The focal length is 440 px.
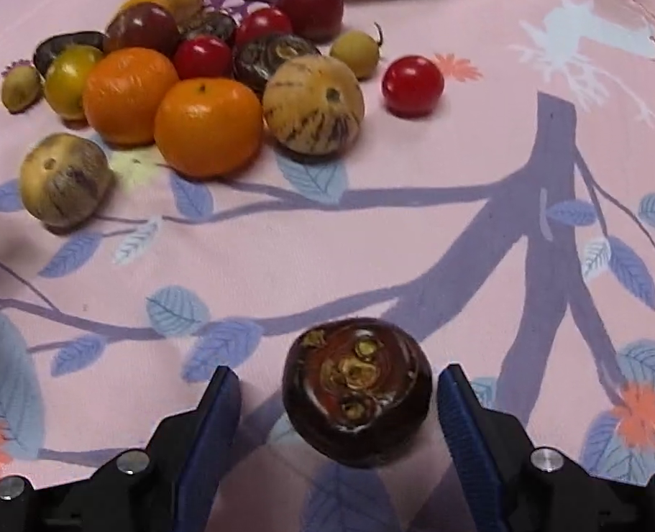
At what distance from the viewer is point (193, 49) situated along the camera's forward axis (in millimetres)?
188

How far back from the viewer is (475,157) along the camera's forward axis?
189 millimetres

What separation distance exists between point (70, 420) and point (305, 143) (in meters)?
0.134

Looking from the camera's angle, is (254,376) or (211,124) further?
(211,124)

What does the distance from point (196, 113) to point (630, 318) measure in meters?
0.186

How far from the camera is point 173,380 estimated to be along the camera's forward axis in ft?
0.432

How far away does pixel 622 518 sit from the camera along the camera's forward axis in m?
0.061

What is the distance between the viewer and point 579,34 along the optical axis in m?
0.265

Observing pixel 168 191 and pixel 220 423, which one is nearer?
pixel 220 423

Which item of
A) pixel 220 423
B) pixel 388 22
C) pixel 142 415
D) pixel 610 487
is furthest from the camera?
pixel 388 22

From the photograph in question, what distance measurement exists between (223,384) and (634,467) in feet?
0.449

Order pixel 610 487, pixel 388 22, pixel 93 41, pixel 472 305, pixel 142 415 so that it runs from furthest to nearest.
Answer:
1. pixel 388 22
2. pixel 93 41
3. pixel 472 305
4. pixel 142 415
5. pixel 610 487

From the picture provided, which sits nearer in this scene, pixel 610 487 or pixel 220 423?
pixel 610 487

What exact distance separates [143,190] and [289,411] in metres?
0.113

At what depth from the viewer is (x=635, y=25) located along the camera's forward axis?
28.3 cm

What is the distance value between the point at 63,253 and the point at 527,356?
0.179m

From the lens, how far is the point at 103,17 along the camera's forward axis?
26.7cm

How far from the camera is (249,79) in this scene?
0.190m

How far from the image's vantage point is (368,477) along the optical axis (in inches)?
4.63

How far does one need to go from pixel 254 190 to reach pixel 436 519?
0.448 ft

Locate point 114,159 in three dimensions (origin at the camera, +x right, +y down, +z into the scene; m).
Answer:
(-0.098, -0.049, 0.183)

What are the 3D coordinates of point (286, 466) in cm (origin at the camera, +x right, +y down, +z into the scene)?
(-1.2, 5.8, 11.9)

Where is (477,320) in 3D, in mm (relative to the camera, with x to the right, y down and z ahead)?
(52, 19, 146)
